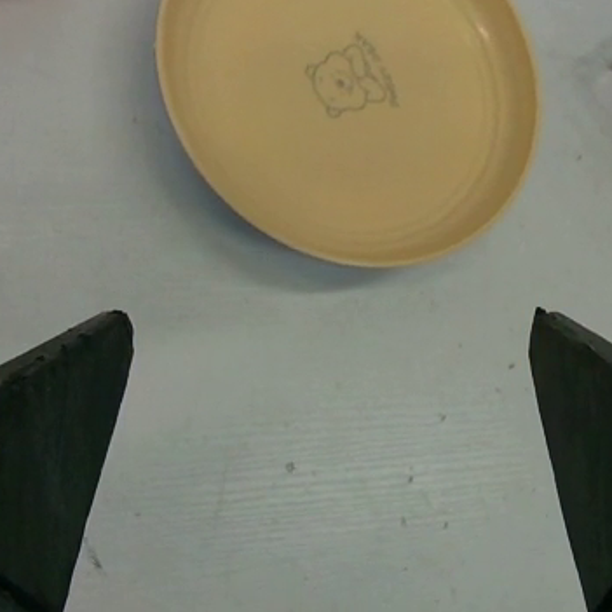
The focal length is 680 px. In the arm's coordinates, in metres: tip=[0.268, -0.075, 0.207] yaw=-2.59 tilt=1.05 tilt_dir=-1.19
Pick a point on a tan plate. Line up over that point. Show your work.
Tan plate: at (347, 72)
Going straight down, the gripper lands at: (222, 360)
Offset right in the image ≈ 0.055 m
Offset up in the image ≈ 0.146 m
Image right, in the arm's axes = (cos(yaw), sin(yaw)) = (cos(-2.59), sin(-2.59)) = (-0.852, -0.524)
Image up, in the arm's axes = (-sin(yaw), cos(yaw)) = (0.524, -0.852)
Move = offset right × image right + offset up × image up = 0.055 × (-0.852, -0.524) + 0.146 × (0.524, -0.852) = (0.030, -0.153) m
New position = tip + move = (0.268, -0.075) + (0.030, -0.153) = (0.298, -0.228) m
Distance to move = √(0.030² + (-0.153)²) = 0.156 m
Lined up to begin with (within 0.02 m)? 0.156 ≥ 0.02, so no
